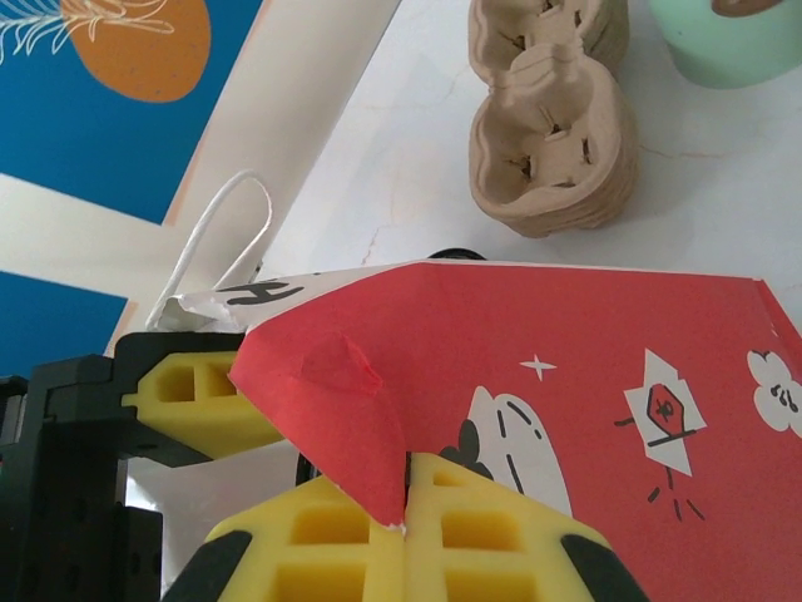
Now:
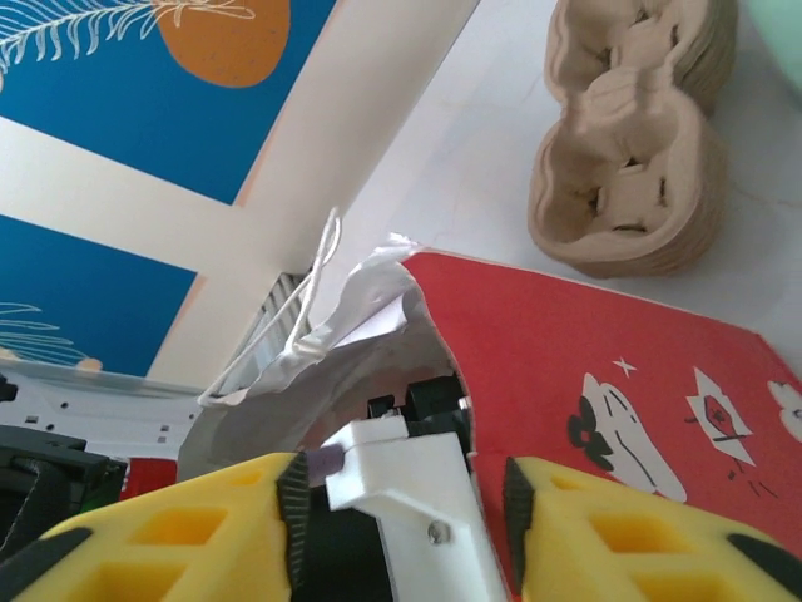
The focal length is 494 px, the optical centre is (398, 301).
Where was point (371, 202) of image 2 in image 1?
[307, 209]
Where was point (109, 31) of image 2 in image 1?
[16, 46]
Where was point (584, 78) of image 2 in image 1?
[505, 59]
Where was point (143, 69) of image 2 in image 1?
[57, 85]
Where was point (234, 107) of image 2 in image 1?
[158, 122]
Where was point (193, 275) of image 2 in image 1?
[123, 301]
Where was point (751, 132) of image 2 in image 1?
[650, 99]
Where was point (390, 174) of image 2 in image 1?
[323, 181]
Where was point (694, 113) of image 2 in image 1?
[606, 75]
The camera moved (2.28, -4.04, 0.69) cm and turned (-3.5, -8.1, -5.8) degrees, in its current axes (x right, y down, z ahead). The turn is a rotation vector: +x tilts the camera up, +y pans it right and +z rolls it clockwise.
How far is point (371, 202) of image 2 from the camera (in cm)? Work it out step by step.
Match in image 1: (307, 209)
Lens distortion: small
Corrected for the turn = (307, 209) rotated by (3.5, 8.1, 5.8) degrees = (388, 174)
Shift in y = 174 - 202 = -28 px
Pixels from centre = 174 - 301 = -127 px
Depth = (focal length × move down - pixels from centre × move ahead) / shift = (494 × (-4.04) - (-127) × 0.69) / (-28) = (-1995.76 - (-87.63)) / (-28) = -1908.13 / (-28) = 68.1 cm
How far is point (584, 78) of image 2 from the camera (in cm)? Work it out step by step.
Match in image 1: (505, 59)
Lens distortion: small
Corrected for the turn = (505, 59) rotated by (3.5, 8.1, 5.8) degrees = (614, 25)
Shift in y = 25 - 78 = -53 px
Pixels from centre = 25 - 301 = -276 px
Depth = (focal length × move down - pixels from centre × move ahead) / shift = (494 × (-4.04) - (-276) × 0.69) / (-53) = (-1995.76 - (-190.44)) / (-53) = -1805.32 / (-53) = 34.1 cm
